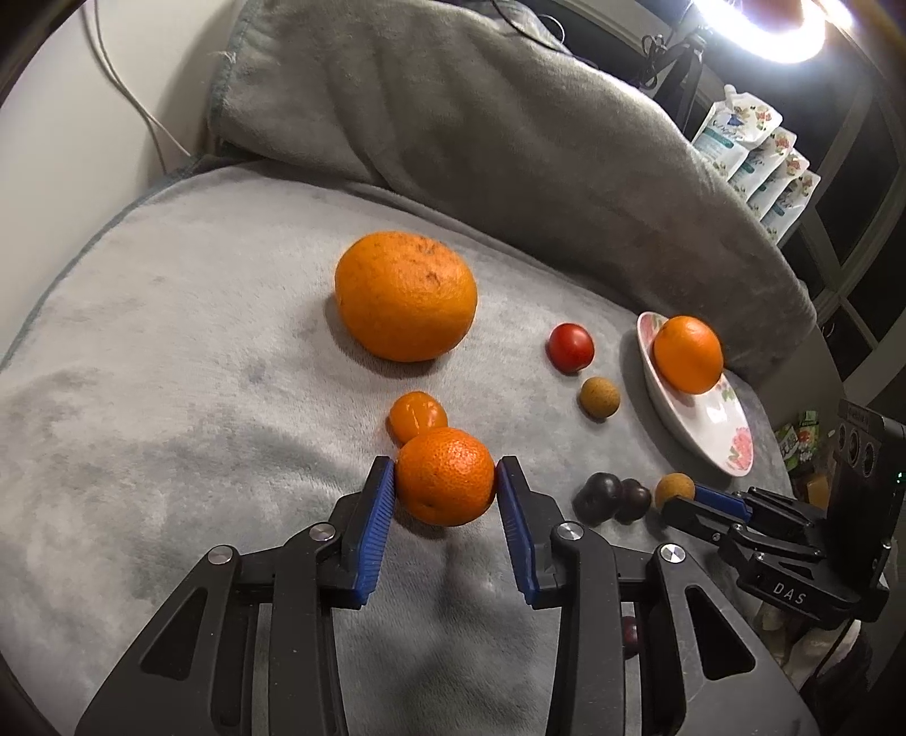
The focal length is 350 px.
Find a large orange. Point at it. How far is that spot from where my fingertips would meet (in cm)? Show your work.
Where the fingertips would meet: pixel (445, 466), depth ≈ 13.1 cm
Large orange: pixel (407, 297), depth ≈ 14.6 cm
Ahead = object depth - fingertip depth = 14.6 - 13.1 = 1.5 cm
Right of the fingertips ≈ -1.6 cm
Down from the fingertips ≈ -6.8 cm
Straight-line distance = √(ahead² + right² + down²) = √(1.5² + (-1.6)² + (-6.8)²) = 7.1 cm
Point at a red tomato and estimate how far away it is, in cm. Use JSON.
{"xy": [571, 349], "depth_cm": 21.7}
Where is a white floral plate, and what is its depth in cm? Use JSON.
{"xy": [709, 423], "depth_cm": 27.3}
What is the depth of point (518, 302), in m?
0.26
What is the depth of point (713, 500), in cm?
16.3
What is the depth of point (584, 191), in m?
0.25
